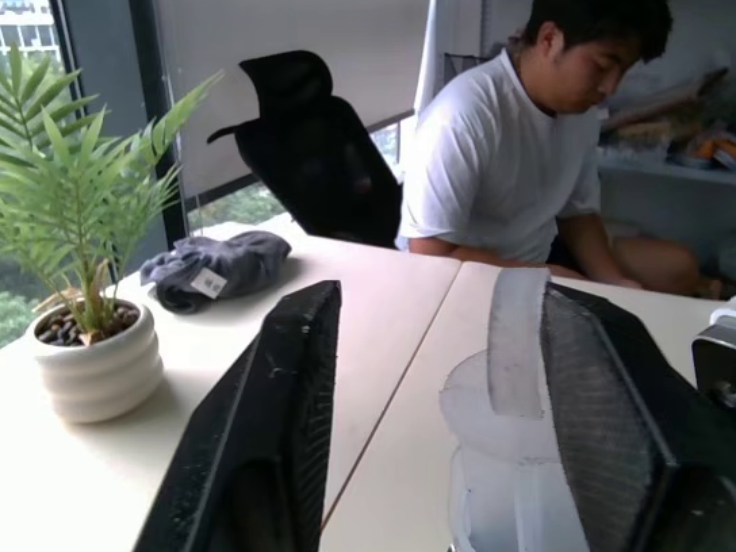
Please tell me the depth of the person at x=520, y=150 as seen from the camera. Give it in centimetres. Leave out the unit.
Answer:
94.8
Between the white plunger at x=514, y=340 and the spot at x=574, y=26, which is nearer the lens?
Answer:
white plunger at x=514, y=340
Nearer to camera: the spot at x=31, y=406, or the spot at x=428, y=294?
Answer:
spot at x=31, y=406
